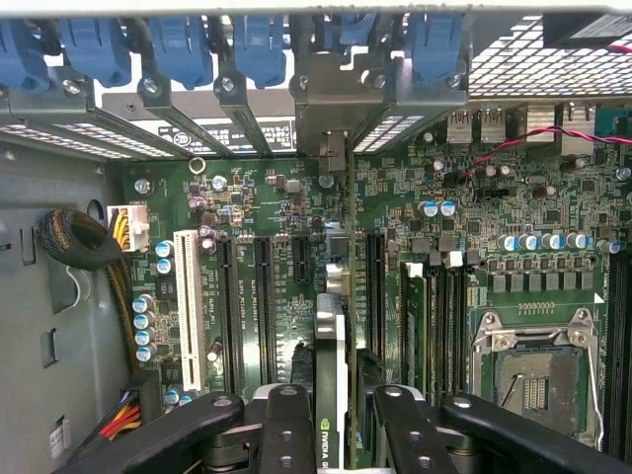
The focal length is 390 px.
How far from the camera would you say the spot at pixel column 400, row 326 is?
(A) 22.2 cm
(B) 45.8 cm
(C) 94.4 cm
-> A
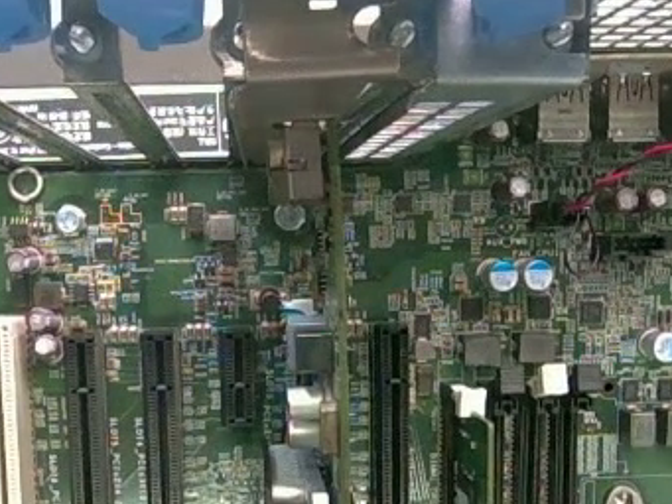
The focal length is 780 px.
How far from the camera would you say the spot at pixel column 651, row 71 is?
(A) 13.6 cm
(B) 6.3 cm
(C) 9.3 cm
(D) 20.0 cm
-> D
